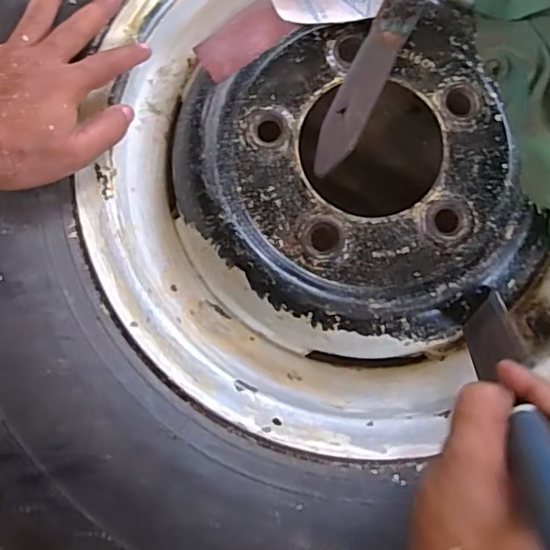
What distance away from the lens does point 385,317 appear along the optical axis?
0.416 meters

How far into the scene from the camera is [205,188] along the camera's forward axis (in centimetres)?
42.7

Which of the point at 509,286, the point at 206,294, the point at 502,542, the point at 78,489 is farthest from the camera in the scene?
the point at 206,294

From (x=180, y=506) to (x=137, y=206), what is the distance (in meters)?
0.217

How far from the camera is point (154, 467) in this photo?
38.5cm

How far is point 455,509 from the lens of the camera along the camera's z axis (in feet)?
0.873

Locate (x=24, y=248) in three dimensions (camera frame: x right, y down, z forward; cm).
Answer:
(-16.7, -2.2, 40.1)

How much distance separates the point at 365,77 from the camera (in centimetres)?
41.6

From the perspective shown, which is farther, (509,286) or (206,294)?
(206,294)

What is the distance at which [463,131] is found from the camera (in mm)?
433

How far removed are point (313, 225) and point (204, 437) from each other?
16.3 centimetres

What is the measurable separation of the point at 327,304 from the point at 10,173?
0.231m

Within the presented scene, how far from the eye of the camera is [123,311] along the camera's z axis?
1.389 ft

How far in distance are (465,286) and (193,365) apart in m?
0.201

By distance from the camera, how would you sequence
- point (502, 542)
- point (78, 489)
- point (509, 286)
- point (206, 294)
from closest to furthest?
point (502, 542)
point (78, 489)
point (509, 286)
point (206, 294)

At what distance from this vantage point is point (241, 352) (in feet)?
1.496

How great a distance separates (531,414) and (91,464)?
0.258 metres

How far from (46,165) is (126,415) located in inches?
6.75

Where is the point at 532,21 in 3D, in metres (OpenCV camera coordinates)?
(0.200, -0.195, 0.401)

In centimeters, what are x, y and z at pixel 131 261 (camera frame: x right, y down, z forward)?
(-10.4, -1.3, 43.3)

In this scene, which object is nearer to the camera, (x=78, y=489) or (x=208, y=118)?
(x=78, y=489)

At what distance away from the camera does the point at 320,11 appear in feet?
1.399

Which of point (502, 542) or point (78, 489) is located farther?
point (78, 489)
